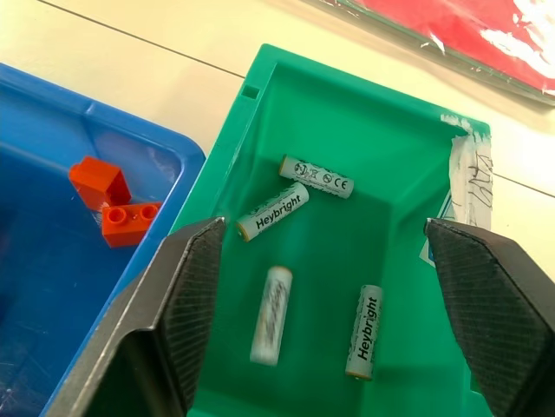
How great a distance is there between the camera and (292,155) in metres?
0.232

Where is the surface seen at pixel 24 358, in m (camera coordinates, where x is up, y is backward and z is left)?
(-0.072, -0.162, 0.119)

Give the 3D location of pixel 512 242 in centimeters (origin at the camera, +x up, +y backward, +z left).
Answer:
(-0.7, -7.3, -5.2)

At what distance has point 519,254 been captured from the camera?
0.230ft

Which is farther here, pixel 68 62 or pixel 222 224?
pixel 68 62

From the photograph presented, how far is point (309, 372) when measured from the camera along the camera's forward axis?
7.46 inches

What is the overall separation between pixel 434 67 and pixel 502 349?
32.2 cm

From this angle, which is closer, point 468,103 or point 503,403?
point 503,403

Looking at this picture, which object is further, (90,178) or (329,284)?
(329,284)

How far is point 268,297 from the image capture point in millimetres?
192

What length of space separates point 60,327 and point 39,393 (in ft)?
0.096

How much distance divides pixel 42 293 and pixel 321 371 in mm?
154

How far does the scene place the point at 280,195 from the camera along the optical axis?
21.6cm

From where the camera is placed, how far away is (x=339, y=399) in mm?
187

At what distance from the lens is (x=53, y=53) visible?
241mm

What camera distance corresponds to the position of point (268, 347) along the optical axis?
180 mm

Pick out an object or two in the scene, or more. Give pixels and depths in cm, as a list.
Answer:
- green bin (347, 113): 18.6 cm

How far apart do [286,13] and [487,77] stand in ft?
0.674
